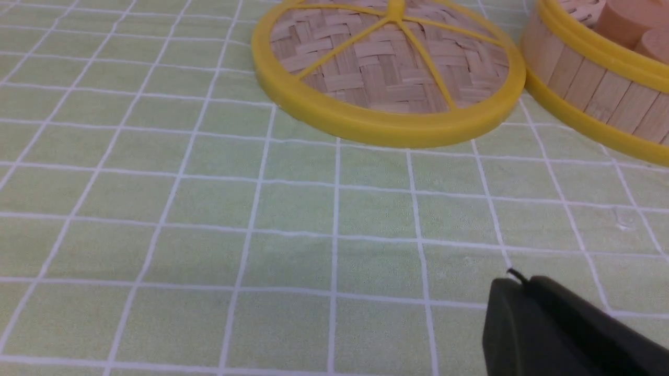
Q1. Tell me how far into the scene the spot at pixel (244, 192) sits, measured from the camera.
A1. About 27.8 cm.

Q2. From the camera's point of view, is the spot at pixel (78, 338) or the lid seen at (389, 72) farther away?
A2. The lid seen at (389, 72).

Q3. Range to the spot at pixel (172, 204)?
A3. About 26.7 cm.

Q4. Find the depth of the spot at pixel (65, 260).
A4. About 23.5 cm.

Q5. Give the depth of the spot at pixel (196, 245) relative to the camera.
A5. About 24.8 cm.

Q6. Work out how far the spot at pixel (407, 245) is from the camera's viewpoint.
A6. About 26.2 cm.

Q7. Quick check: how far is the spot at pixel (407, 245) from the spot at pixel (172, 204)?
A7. About 13.4 cm.

